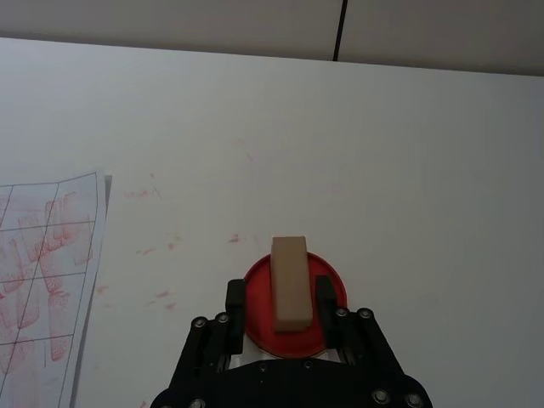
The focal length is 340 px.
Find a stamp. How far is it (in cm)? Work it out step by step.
Pixel: (289, 283)
Edges: (272, 285), (309, 282)
Apparent size = √((309 − 272)² + (285 − 282)²) = 37 px
True size ≈ 1.9 cm
Depth = focal length × true size / apparent size = 340 × 1.9 / 37 = 17.5 cm
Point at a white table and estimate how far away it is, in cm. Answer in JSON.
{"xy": [408, 170], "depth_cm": 26.7}
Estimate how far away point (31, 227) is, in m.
0.243
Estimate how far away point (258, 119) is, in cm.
29.1
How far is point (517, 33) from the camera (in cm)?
29.2
